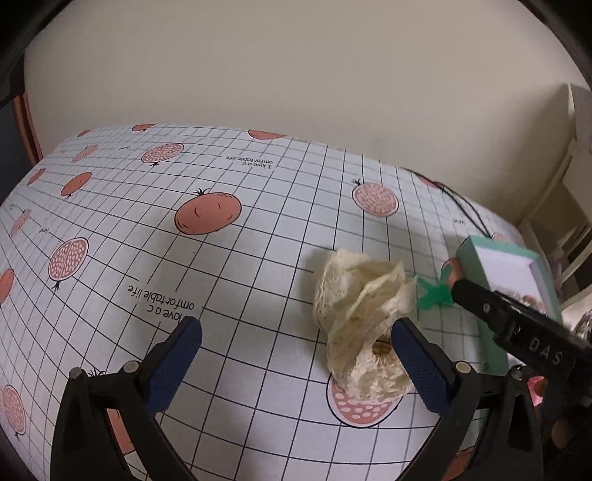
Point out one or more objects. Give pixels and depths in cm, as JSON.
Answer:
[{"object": "desk", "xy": [259, 259], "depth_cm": 19.1}]

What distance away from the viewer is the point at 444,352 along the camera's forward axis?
0.508 ft

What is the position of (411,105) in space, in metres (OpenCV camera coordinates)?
(0.205, -0.263, 0.299)

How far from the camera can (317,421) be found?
0.391 ft

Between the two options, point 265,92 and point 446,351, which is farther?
point 265,92

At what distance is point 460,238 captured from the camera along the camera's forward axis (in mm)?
249

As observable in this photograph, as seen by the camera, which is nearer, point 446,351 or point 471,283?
point 471,283

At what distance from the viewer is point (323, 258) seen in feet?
0.657

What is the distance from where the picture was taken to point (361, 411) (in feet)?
0.409

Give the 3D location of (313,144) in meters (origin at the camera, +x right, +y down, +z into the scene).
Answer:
(0.029, -0.174, 0.332)

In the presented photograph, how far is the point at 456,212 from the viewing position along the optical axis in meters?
0.285

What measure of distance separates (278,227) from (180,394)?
0.166 meters

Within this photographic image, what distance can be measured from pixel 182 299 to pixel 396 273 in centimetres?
16.1

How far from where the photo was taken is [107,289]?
0.491ft

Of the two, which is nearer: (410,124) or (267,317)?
(267,317)

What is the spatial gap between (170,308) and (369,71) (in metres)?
0.431

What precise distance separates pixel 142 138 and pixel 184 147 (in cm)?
13.0

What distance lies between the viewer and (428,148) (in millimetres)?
349
